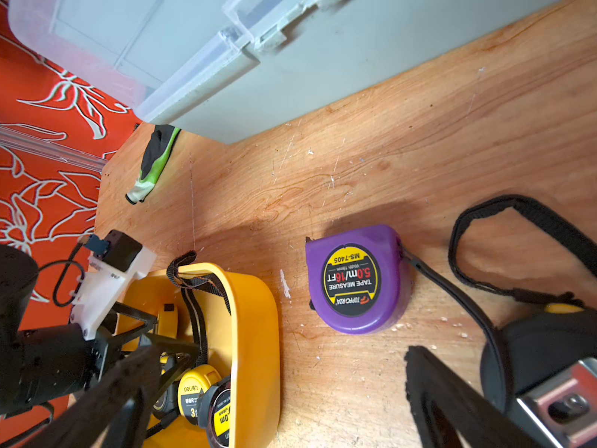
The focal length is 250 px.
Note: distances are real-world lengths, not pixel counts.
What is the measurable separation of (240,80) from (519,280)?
225 millimetres

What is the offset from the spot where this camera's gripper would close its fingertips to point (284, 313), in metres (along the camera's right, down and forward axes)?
(-0.010, 0.031, 0.148)

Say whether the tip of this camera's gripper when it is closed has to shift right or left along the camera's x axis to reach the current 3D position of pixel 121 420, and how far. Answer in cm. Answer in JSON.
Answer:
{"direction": "left", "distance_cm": 4.8}

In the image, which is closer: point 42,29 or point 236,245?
point 42,29

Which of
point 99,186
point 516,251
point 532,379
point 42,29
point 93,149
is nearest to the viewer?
point 532,379

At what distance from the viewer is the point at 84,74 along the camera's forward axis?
209 millimetres

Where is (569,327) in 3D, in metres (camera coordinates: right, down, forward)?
(0.115, 0.041, 0.114)

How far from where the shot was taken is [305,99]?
22.8cm

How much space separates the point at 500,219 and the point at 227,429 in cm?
24.4

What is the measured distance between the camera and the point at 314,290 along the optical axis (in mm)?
189

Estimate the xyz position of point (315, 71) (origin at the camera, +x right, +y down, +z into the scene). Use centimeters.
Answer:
(1.3, -11.0, 19.2)

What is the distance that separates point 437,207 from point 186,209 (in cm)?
35.1

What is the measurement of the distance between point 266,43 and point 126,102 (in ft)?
0.558

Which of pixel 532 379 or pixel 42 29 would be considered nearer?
pixel 532 379

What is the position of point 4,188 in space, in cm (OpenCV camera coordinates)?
(-78.2, -8.7, 62.2)

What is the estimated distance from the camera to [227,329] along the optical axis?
0.287 m

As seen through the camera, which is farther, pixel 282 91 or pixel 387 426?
pixel 282 91

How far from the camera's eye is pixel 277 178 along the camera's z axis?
0.280 meters

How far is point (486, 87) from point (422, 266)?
0.396 feet

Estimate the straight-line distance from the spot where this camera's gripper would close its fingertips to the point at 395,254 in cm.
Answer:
9.8

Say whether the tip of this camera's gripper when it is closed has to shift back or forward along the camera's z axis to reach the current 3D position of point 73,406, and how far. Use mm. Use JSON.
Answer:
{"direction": "back", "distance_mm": 32}

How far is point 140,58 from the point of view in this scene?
204 millimetres

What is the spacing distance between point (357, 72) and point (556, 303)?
7.15 inches

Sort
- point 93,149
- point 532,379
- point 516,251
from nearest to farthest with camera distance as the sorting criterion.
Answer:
point 532,379 → point 516,251 → point 93,149

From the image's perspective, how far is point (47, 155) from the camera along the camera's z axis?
0.695 meters

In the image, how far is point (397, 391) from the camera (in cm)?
17.6

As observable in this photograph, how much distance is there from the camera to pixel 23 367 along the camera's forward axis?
192 millimetres
